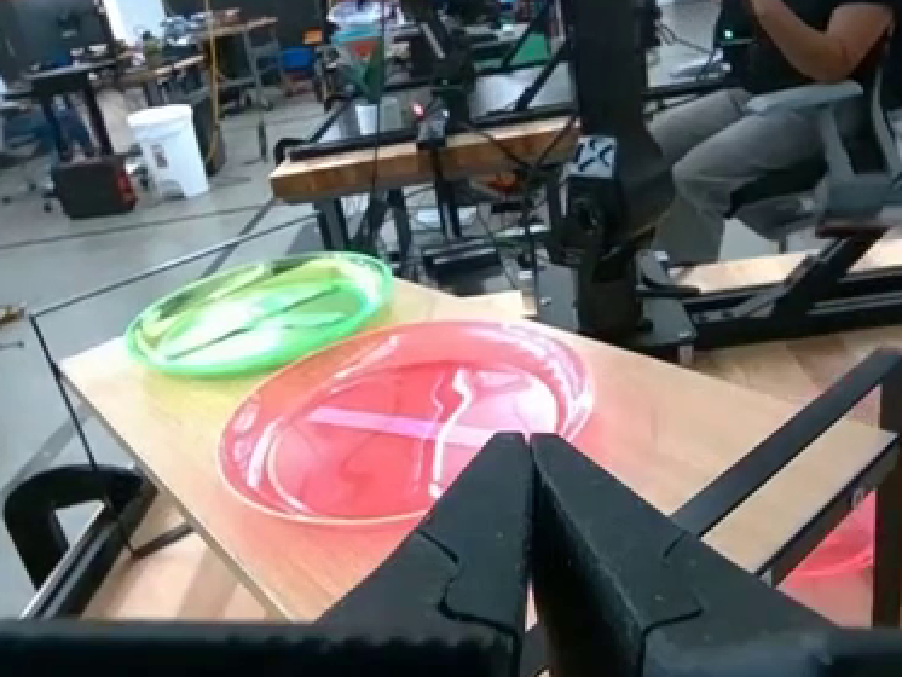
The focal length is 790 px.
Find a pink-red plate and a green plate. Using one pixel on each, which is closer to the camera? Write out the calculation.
Pink-red plate: pixel (351, 438), depth ≈ 32.7 cm
Green plate: pixel (250, 317), depth ≈ 46.0 cm
Compare the depths: 32.7 < 46.0
Closer: pink-red plate
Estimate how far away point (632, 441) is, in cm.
30.3
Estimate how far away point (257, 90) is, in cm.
493.0
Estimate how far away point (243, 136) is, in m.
5.221
